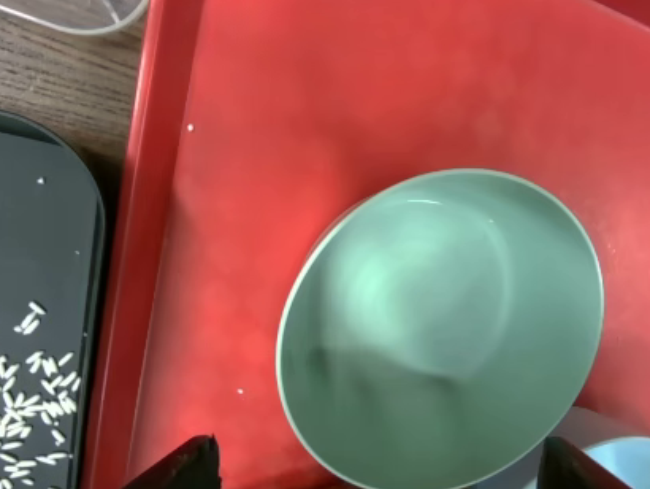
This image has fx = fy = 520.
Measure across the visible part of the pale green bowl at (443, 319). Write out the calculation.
True span ≈ 11.4 cm
Edges: (306, 265), (574, 399)
Span in the image = √((574 − 306)² + (399 − 265)²) = 300 px
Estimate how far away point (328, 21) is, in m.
0.17
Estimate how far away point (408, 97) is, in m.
0.19
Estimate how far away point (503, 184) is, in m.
0.17
